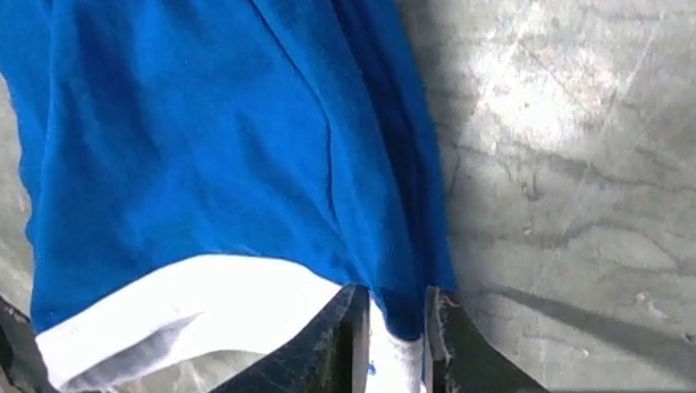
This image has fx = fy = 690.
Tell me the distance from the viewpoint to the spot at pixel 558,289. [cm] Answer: 14.0 cm.
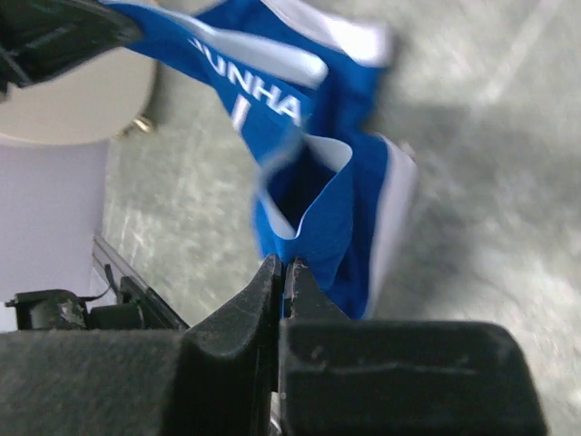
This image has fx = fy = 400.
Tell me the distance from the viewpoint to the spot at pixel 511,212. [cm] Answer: 18.1 cm.
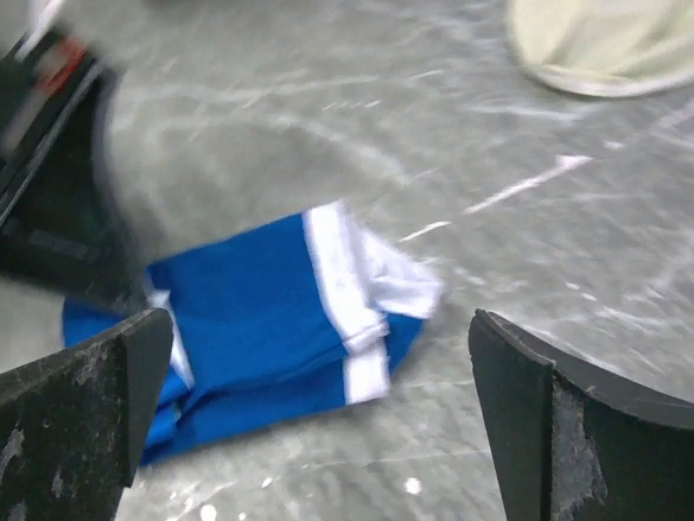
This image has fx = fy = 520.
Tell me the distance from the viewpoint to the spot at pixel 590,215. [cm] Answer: 32.2 cm.
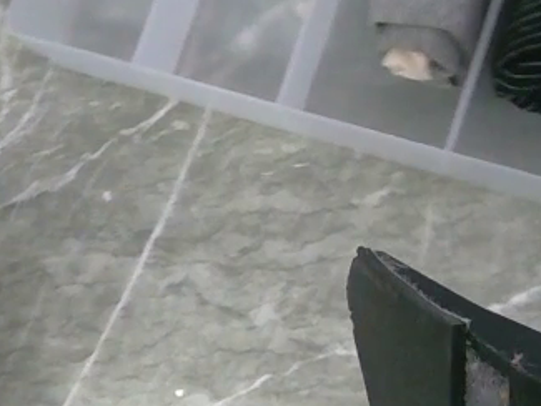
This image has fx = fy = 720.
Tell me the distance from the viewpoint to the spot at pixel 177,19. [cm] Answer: 37.1 cm.
